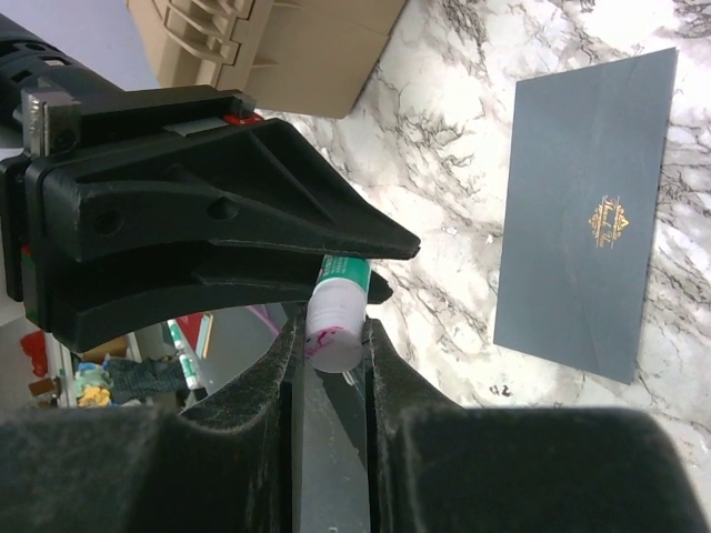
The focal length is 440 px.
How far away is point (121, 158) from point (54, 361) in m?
2.352

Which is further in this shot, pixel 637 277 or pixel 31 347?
pixel 31 347

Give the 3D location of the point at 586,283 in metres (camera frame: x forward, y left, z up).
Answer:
(0.320, -0.168, -0.010)

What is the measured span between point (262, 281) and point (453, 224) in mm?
283

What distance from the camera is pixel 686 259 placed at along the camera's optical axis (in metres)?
0.273

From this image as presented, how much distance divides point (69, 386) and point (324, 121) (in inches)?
74.11

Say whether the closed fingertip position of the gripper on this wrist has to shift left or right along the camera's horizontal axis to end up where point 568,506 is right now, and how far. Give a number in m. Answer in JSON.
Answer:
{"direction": "right", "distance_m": 0.020}

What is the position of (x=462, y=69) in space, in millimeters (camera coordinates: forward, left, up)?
(393, -94, 182)

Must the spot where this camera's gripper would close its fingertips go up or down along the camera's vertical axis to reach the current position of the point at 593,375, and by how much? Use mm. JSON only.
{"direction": "down", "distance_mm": 59}

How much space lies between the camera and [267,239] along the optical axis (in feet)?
0.487

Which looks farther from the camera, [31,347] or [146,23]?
[31,347]

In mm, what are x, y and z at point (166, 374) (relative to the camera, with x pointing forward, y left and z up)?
(2042, 909, -496)

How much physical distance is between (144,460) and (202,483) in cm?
1.4

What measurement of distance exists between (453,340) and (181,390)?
1.932m

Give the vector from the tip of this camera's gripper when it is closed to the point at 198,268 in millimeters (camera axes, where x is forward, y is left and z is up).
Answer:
(4, 51, 20)

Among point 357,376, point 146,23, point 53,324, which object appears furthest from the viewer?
point 357,376

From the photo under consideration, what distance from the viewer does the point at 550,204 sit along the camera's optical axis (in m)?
0.337

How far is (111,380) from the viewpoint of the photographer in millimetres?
1896

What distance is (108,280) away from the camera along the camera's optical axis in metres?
0.136

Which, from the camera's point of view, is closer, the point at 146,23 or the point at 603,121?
the point at 603,121

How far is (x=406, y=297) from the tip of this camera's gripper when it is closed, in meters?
0.320

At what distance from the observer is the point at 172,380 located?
2029mm

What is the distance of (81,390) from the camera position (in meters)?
1.811

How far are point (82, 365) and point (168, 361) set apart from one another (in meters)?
0.365

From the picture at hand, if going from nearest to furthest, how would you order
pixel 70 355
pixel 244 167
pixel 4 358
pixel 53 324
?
pixel 53 324
pixel 244 167
pixel 70 355
pixel 4 358

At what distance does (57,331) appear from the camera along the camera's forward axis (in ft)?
0.436

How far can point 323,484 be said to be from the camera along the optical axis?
1.965 ft
